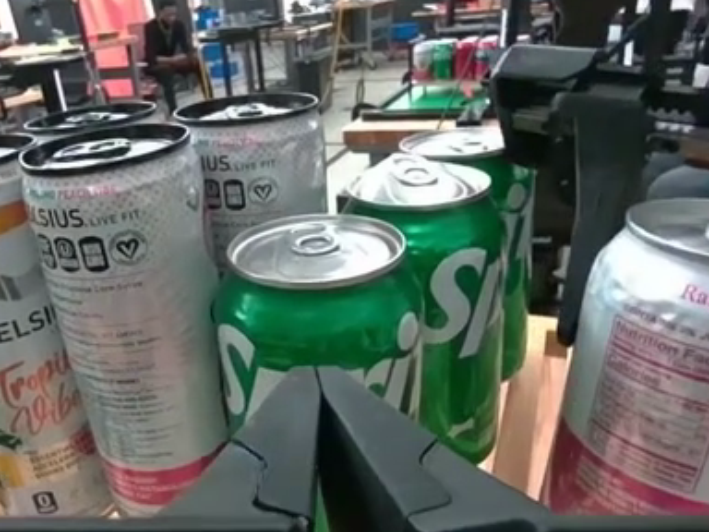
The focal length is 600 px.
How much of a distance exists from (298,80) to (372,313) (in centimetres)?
528.5

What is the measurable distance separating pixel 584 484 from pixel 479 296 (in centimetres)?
6.9

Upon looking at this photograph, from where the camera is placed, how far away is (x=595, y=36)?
57.5cm

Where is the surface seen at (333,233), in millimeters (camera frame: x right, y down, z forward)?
(-7, -10, 187)

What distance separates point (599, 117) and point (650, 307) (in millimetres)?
75

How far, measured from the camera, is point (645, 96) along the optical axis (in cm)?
21.1

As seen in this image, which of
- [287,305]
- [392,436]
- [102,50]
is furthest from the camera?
[102,50]

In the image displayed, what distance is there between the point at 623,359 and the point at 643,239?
3.2cm

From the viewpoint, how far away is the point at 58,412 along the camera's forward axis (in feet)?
0.677

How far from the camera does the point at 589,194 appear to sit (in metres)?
0.208

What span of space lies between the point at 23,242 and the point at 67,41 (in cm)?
449.5

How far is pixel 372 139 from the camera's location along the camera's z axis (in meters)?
1.776

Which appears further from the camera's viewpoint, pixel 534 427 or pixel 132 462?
pixel 534 427

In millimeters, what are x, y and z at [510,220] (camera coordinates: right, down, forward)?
(63, -18, 261)

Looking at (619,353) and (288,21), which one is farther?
(288,21)

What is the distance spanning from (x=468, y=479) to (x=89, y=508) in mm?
215

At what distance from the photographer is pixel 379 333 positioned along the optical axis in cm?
16.6

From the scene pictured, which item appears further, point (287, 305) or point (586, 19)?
point (586, 19)

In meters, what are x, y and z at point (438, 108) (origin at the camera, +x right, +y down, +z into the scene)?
(0.232, -0.453, 1.798)

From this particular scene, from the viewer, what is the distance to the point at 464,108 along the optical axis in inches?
68.59

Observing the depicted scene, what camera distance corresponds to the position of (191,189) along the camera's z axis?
0.574ft

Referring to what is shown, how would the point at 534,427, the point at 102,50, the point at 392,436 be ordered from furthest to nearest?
the point at 102,50, the point at 534,427, the point at 392,436

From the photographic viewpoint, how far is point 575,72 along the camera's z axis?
214 mm
